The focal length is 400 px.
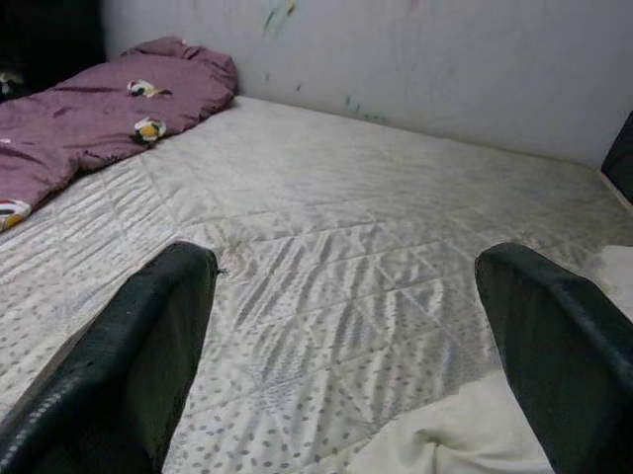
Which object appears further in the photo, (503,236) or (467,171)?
(467,171)

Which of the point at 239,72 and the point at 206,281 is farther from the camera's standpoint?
the point at 239,72

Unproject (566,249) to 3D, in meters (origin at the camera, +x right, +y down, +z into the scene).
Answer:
(0.523, 0.036, 0.840)

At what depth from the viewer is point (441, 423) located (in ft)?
1.202

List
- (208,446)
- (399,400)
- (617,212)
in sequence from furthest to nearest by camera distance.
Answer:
(617,212), (399,400), (208,446)

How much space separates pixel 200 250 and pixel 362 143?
1153 mm

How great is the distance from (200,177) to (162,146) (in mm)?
197

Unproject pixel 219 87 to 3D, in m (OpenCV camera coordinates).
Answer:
(-0.315, -0.472, 1.310)

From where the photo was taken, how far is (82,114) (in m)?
1.071

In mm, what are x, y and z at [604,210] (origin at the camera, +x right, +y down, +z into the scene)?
(725, -53, 1010)

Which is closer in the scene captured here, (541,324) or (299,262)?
(541,324)

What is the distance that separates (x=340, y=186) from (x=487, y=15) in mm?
712

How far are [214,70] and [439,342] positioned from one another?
46.34 inches

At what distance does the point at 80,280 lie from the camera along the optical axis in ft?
1.963

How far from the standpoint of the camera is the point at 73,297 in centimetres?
57.1

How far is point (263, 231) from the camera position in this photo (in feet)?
2.494

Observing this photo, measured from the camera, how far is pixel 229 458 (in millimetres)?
411

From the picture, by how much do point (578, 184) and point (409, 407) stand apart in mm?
964

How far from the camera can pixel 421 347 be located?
568 millimetres

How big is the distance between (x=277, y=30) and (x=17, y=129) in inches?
32.46

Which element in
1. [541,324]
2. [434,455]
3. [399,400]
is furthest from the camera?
[399,400]

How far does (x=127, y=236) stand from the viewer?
0.702 metres

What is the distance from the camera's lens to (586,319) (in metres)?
0.066
